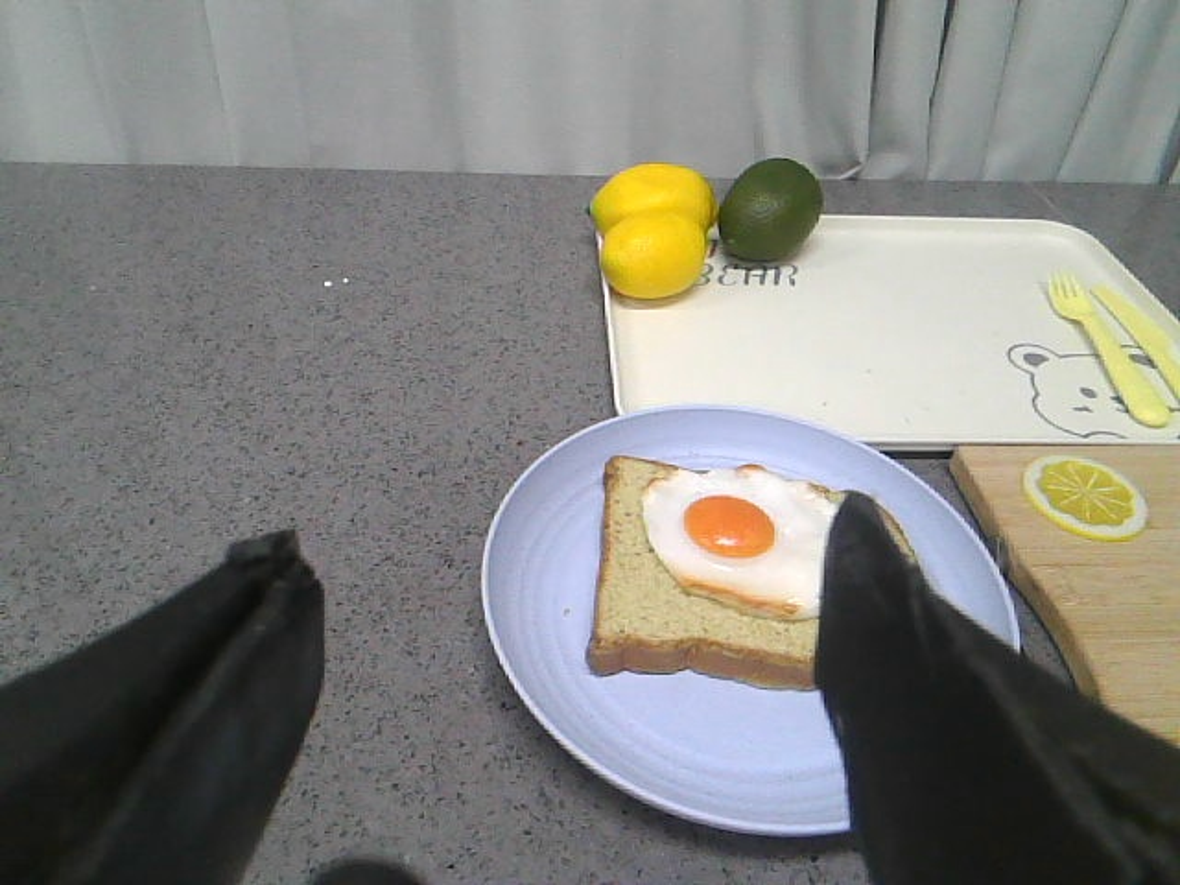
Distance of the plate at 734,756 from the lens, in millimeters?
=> Approximately 352 millimeters.
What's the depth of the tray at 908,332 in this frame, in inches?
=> Approximately 23.3 inches.
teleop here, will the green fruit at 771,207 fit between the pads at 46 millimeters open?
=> No.
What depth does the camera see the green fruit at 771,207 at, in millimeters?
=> Approximately 618 millimeters.
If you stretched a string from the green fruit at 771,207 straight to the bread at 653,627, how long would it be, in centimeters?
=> Approximately 34.8 centimeters.
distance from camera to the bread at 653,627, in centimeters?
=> Approximately 37.2 centimeters.
